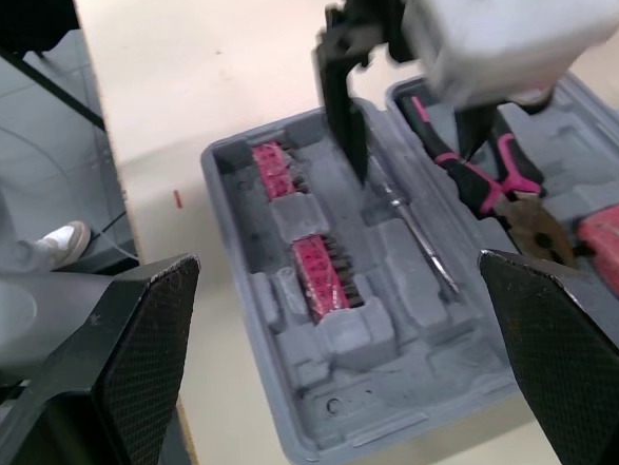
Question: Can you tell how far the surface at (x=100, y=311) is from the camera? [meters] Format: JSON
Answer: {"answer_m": 0.067}

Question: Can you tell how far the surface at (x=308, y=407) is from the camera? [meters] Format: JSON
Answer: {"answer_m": 0.194}

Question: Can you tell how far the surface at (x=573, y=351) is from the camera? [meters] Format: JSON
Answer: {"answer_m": 0.068}

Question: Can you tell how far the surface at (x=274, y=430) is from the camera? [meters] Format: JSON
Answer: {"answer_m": 0.199}

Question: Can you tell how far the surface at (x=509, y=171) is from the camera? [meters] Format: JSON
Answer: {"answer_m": 0.239}

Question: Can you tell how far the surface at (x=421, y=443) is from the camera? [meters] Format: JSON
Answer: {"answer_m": 0.186}

